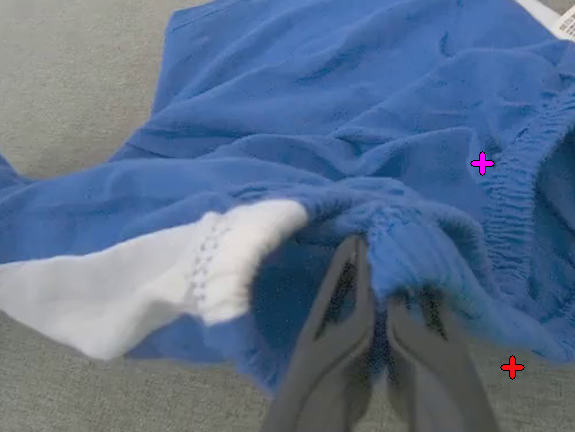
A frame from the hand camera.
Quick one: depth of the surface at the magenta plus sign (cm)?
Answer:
about 18.0cm
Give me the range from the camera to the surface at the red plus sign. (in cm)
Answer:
about 16.6cm
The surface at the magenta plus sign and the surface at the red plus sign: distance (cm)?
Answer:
about 6.7cm
